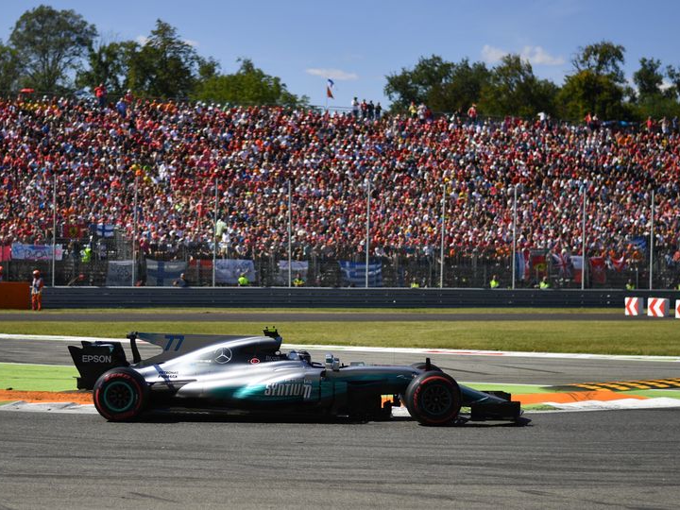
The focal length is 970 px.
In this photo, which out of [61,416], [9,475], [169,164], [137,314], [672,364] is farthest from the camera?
[169,164]

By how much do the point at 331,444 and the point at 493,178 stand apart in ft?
115

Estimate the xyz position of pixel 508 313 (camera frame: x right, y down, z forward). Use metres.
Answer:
(6.19, 2.13, 35.40)

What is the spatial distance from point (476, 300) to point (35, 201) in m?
17.0

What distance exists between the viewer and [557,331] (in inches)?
1027

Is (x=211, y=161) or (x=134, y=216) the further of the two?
(x=211, y=161)

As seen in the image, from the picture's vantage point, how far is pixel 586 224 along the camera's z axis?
41004 mm

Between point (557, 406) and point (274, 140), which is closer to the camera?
point (557, 406)

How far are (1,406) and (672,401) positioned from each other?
867 cm

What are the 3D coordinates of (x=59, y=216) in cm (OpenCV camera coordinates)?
(-1031, -140, 3559)

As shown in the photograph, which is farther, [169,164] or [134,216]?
[169,164]

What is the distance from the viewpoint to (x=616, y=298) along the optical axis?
126ft

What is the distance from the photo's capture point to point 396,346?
21705 millimetres

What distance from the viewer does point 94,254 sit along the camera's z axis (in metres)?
34.0

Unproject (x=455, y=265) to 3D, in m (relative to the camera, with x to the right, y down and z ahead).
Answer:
(4.45, 0.42, 37.14)

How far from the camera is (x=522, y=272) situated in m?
37.7

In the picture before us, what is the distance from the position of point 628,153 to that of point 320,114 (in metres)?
15.4

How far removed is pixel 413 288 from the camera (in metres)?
36.5

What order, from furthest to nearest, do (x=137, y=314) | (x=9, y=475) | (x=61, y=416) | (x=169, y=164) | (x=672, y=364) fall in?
(x=169, y=164), (x=137, y=314), (x=672, y=364), (x=61, y=416), (x=9, y=475)

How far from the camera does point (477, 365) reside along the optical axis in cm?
1786

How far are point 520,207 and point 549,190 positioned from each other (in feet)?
8.41

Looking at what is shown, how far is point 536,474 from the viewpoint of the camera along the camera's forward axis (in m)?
8.13

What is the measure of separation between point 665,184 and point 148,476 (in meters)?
42.7
